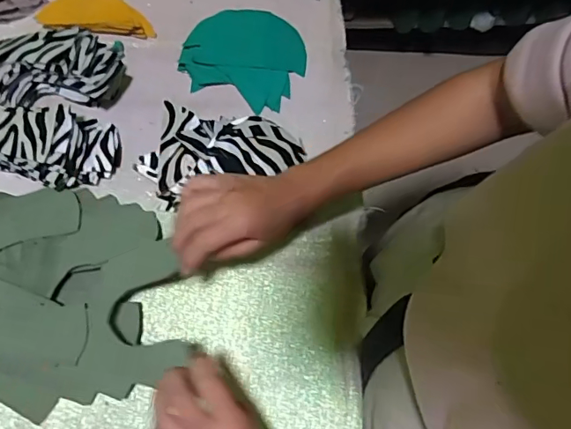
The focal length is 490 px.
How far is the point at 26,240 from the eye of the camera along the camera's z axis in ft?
1.551

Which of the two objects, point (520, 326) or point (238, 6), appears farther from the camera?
point (238, 6)

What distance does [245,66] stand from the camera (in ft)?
1.859

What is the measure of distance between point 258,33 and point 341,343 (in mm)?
367

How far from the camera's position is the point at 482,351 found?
27.0 cm

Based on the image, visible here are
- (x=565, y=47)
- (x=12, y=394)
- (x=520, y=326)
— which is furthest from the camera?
(x=12, y=394)

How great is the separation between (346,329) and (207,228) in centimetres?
21.0

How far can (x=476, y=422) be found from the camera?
25.8cm

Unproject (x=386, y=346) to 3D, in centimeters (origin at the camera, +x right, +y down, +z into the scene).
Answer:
(7.7, 10.4, 41.0)

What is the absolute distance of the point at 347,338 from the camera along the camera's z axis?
51.8 cm

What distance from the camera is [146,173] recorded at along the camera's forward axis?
1.737 ft

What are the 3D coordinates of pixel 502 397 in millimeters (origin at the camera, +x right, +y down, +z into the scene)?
(100, 85, 250)

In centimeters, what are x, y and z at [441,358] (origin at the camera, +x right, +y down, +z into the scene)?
(8.7, 8.1, 29.9)

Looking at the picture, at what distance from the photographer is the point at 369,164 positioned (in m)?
0.441

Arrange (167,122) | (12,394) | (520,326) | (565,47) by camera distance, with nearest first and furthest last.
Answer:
(520,326) < (565,47) < (12,394) < (167,122)

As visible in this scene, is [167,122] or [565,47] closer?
[565,47]

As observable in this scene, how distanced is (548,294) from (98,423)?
1.340 feet

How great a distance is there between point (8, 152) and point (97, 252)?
0.141m

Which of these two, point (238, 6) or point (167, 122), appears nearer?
point (167, 122)

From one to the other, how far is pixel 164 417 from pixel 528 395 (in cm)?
23.9

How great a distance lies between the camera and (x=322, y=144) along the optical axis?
56.4 centimetres

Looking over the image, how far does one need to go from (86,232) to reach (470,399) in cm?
38.0

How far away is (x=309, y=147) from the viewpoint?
22.11 inches
